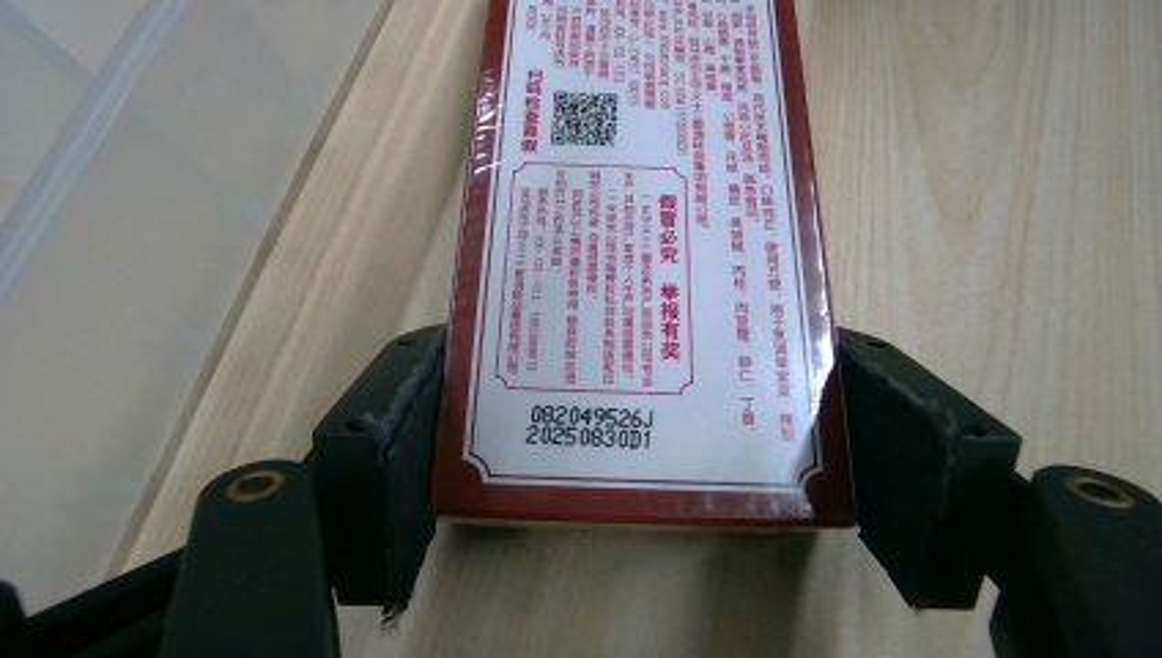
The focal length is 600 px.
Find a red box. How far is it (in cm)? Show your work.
Location: (642, 404)
Endpoints: (459, 263), (823, 263)
Size in pixels = 823 − 459 = 364 px
True size ≈ 5.0 cm
Depth = focal length × true size ÷ size in pixels = 600 × 5.0 ÷ 364 = 8.2 cm
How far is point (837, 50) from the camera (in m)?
0.141
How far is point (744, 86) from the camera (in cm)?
9.3
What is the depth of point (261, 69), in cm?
9.6
